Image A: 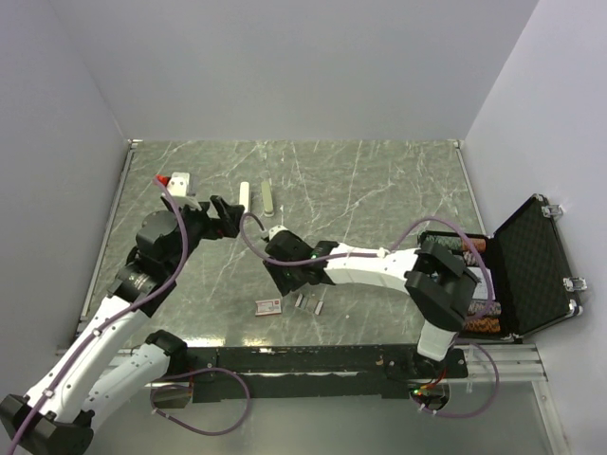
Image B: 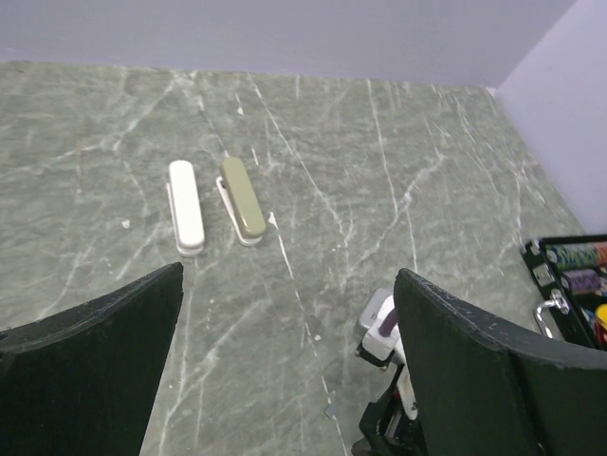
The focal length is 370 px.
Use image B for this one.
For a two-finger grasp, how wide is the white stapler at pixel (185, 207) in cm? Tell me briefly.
3.1 cm or so.

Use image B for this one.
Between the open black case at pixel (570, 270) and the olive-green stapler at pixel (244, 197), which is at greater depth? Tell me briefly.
My answer is the open black case.

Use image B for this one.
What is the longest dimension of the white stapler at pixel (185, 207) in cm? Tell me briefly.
Probably 11.0 cm.

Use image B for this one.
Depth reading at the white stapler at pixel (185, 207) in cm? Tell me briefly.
I'd estimate 41.4 cm.

